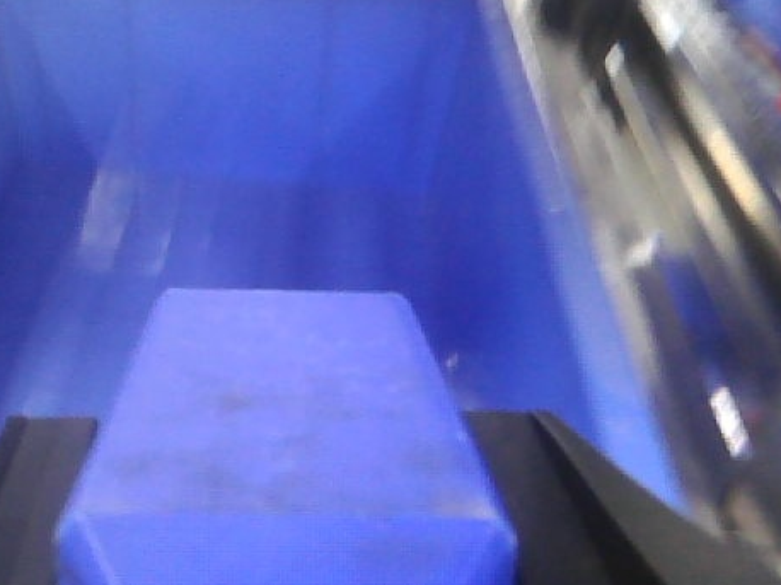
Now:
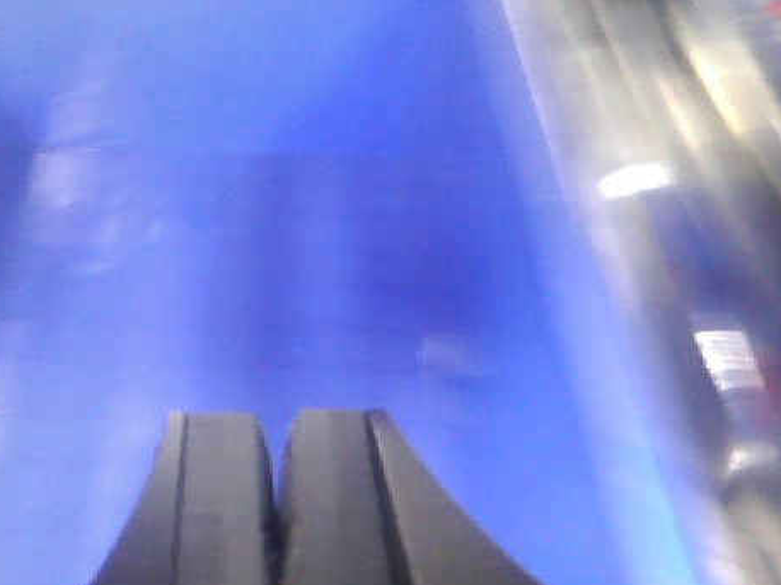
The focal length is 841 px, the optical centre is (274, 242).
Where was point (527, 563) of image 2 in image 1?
hidden
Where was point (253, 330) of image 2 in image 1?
hidden
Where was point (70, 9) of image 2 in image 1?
[141, 49]
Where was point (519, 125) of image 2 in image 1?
[529, 163]
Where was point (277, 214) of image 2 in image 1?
[309, 240]
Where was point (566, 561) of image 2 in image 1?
hidden
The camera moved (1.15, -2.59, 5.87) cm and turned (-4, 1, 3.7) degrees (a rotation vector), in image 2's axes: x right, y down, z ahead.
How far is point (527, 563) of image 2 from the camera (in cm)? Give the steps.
In image 1: hidden, so can't triangulate
Depth ≈ 32.5 cm
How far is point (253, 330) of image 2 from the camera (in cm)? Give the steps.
In image 1: hidden, so can't triangulate
Depth ≈ 47.4 cm
